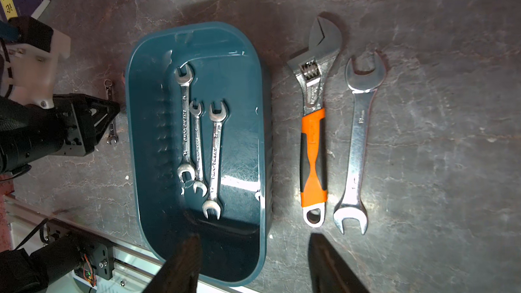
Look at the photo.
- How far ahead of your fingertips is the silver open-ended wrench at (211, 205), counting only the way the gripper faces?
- 15.4 cm
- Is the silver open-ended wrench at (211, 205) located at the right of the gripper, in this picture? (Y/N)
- N
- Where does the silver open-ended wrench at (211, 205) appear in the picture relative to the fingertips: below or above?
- above
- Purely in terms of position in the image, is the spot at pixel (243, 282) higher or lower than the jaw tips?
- lower
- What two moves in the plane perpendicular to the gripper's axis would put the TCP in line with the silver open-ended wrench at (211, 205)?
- left: 5.6 cm / down: 13.2 cm
